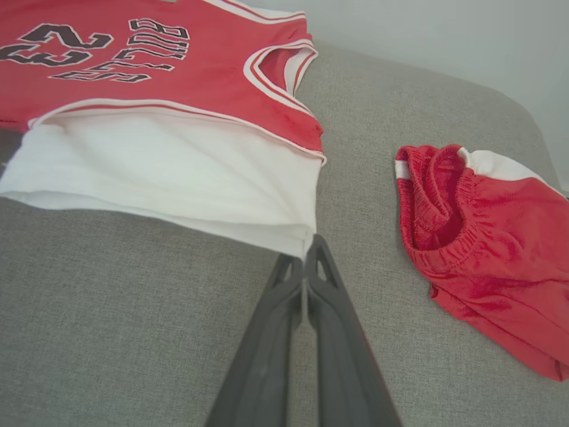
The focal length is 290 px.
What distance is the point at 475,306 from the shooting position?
0.657 feet

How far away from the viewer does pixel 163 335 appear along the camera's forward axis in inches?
7.56

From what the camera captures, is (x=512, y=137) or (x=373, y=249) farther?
(x=512, y=137)

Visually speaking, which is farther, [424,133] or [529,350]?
[424,133]

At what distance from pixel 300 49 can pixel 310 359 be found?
0.31 metres

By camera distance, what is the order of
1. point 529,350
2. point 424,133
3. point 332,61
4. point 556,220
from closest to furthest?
1. point 529,350
2. point 556,220
3. point 424,133
4. point 332,61

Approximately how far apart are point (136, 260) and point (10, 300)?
8.0 cm

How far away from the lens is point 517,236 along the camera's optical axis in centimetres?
21.2

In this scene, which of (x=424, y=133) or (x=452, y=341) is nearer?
(x=452, y=341)

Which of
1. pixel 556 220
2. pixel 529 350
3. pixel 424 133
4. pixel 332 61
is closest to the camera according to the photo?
pixel 529 350

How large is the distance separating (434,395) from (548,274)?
128mm

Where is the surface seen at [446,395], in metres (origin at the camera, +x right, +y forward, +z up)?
(0.118, 0.188, -0.133)

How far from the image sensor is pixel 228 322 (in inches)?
7.78

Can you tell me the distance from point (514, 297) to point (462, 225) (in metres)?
0.07

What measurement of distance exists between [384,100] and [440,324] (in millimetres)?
239

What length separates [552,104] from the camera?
0.49 m

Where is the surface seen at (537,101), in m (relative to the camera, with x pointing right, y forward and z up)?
(0.469, 0.490, 0.210)

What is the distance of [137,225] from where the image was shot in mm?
220

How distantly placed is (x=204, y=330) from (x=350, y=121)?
0.23m

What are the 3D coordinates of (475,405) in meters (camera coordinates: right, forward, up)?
(0.141, 0.186, -0.142)

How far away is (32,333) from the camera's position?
0.19 meters

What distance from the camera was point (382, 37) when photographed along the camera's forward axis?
1.573 feet

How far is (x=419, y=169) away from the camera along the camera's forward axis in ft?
0.80
